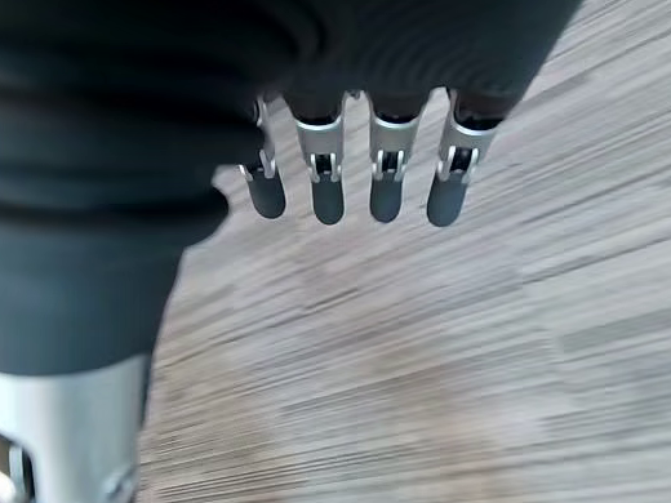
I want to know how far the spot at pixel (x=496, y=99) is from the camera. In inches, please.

3.8 inches

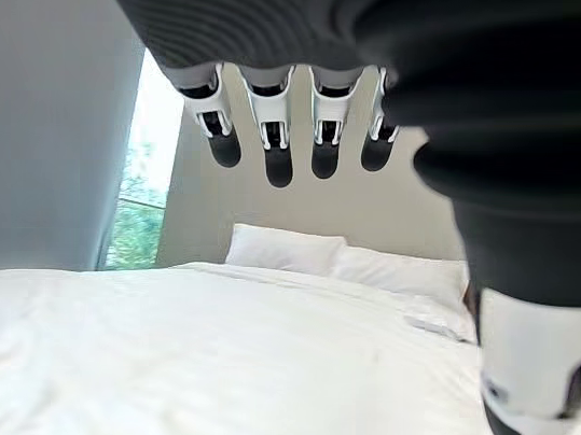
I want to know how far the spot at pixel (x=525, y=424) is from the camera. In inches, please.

3.2 inches

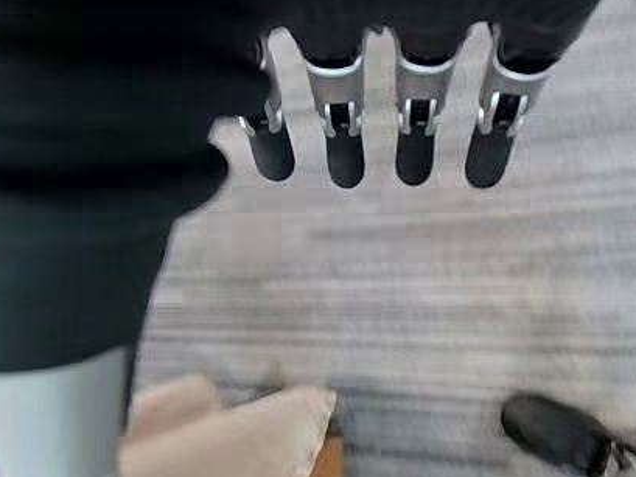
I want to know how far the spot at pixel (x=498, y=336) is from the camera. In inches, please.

21.5 inches

